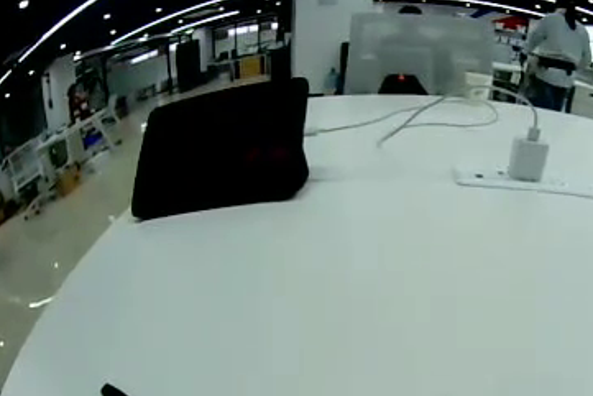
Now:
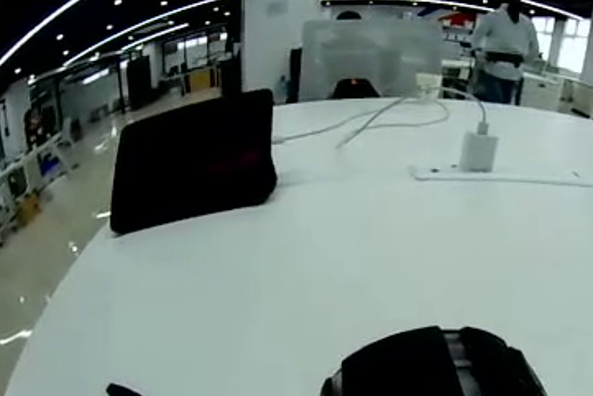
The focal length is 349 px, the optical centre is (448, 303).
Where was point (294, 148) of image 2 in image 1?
[330, 142]
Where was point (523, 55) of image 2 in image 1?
[575, 62]
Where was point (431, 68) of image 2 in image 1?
[481, 69]
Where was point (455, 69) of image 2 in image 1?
[507, 73]
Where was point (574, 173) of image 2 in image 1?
out of view
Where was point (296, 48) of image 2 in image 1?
[346, 41]
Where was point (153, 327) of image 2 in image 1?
[161, 322]
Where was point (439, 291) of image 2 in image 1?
[470, 314]
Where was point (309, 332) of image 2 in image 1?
[321, 348]
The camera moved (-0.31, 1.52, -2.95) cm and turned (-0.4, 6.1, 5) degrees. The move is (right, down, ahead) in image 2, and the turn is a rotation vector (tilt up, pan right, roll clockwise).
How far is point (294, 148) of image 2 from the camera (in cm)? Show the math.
Match in image 1: (330, 142)
Lens distortion: too large to triangulate
Depth ≈ 51.6 cm
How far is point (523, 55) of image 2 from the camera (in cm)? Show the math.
Match in image 1: (575, 62)
Lens distortion: too large to triangulate
Depth ≈ 241.9 cm
